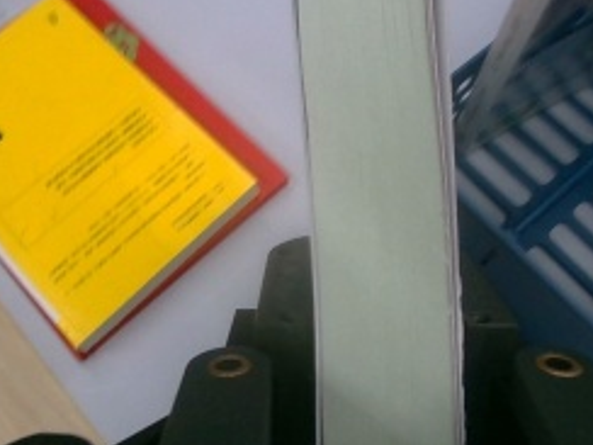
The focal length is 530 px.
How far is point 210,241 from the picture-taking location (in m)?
0.340

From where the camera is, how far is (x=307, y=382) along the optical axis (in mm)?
78

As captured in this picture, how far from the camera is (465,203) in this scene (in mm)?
258

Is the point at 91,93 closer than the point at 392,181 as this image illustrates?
No

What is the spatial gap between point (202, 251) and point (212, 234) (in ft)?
0.045

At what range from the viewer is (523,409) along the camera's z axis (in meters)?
0.064

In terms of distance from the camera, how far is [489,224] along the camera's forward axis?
0.827 feet

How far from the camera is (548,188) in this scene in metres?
0.351

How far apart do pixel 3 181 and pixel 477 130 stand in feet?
1.000

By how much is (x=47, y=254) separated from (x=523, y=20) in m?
0.294

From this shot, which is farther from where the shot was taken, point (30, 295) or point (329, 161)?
point (30, 295)

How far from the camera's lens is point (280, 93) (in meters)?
0.390

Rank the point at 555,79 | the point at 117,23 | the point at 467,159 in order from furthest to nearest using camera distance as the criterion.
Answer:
the point at 117,23 → the point at 467,159 → the point at 555,79

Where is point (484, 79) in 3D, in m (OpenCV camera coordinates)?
(0.105, -0.080, 0.293)

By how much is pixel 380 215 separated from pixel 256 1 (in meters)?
0.392

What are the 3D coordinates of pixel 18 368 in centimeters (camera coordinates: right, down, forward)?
(-18.2, 9.6, 34.8)

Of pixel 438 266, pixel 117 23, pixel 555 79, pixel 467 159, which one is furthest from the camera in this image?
pixel 117 23

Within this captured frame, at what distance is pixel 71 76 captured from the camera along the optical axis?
371mm

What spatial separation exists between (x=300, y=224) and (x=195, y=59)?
0.509 ft

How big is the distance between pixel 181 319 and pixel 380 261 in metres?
0.283

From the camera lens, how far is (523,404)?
0.065m

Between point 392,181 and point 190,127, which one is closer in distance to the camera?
point 392,181

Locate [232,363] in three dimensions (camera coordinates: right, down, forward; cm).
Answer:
(-0.9, 1.9, 7.3)
